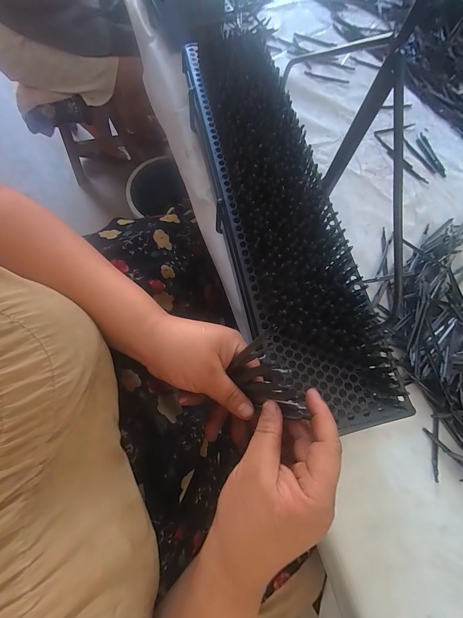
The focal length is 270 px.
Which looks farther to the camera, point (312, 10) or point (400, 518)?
point (312, 10)

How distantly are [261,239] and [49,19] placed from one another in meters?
0.807

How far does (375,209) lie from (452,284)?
0.567ft

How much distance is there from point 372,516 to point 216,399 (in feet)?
0.874

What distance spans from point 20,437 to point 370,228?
51.3 cm

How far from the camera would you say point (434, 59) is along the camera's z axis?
2.003ft

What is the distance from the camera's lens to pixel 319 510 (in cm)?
18.0

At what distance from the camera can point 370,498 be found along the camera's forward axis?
0.337m

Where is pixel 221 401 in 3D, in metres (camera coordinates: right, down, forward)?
(-0.009, 0.081, 0.242)

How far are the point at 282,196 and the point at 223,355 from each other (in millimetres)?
204

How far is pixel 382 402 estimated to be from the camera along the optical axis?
291mm

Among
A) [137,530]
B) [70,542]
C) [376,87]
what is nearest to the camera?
[70,542]

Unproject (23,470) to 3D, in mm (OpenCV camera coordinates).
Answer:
(-125, 97, 164)

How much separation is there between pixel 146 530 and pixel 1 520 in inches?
3.99

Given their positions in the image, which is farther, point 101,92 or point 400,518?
point 101,92

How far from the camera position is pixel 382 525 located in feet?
1.081

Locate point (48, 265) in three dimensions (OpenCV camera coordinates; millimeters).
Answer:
(-162, -38, 243)

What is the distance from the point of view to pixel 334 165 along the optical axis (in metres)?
0.353

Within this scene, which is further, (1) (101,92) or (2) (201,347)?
(1) (101,92)

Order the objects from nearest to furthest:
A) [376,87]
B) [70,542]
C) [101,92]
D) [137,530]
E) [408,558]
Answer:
[70,542], [137,530], [376,87], [408,558], [101,92]

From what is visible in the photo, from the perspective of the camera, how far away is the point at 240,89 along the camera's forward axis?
376 mm

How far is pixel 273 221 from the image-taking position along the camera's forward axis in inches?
12.36

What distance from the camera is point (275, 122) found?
36.6 cm
